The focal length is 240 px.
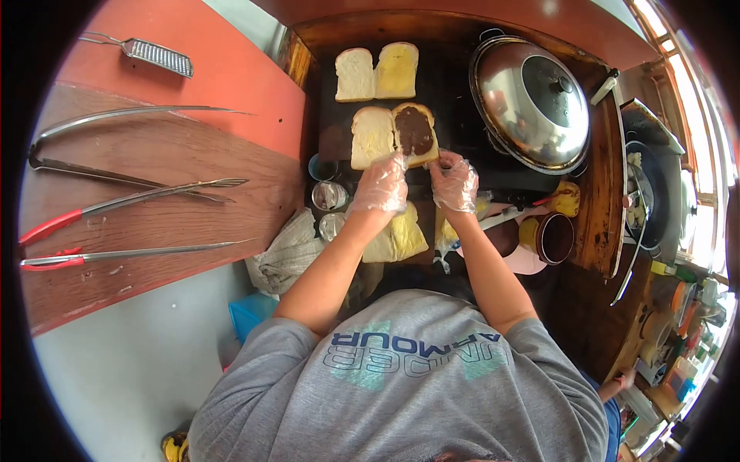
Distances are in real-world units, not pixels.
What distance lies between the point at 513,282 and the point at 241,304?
0.599m

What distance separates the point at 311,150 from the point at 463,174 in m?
0.399

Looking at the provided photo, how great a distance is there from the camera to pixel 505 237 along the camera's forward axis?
0.597m

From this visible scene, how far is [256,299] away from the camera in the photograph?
52.6 cm

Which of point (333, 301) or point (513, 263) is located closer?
point (333, 301)

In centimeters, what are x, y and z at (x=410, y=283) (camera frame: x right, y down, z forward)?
(7.0, 11.3, 58.5)

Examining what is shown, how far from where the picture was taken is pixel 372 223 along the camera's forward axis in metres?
0.355

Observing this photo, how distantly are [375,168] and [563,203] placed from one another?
22.92 inches

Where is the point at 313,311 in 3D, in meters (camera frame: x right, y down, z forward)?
(-0.108, 0.114, 0.351)

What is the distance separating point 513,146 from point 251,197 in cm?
49.6

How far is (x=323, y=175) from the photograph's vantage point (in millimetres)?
658

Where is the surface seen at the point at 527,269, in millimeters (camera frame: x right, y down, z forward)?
(439, 93, 620)

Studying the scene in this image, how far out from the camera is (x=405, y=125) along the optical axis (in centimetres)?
46.6

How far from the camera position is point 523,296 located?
354mm

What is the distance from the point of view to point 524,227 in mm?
567

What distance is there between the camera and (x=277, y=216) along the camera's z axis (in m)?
0.480

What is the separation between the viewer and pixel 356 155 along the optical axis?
18.85 inches

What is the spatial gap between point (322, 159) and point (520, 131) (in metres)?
0.433

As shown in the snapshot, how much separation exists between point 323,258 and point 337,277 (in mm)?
36
